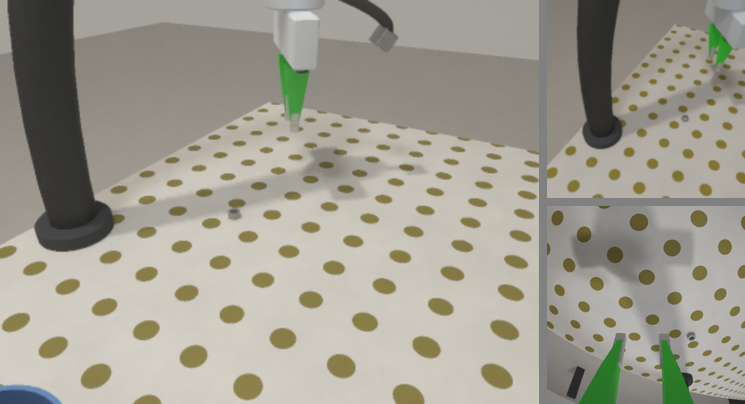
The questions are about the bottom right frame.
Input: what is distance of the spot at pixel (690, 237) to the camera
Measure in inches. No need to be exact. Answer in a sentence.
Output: Along the camera's viewing axis, the spot at pixel (690, 237) is 7 in out.
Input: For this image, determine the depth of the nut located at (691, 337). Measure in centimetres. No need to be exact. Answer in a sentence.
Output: The z-distance from the camera to the nut located at (691, 337) is 26 cm.
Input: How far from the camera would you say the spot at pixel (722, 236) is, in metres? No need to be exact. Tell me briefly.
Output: The spot at pixel (722, 236) sits 0.16 m from the camera.
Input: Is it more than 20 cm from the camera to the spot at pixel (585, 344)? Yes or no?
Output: yes
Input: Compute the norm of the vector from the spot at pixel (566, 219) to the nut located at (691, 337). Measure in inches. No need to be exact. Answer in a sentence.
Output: The direct distance between the spot at pixel (566, 219) and the nut located at (691, 337) works out to 12 in.
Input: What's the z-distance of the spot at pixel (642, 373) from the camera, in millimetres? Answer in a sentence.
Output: The spot at pixel (642, 373) is at a depth of 355 mm.
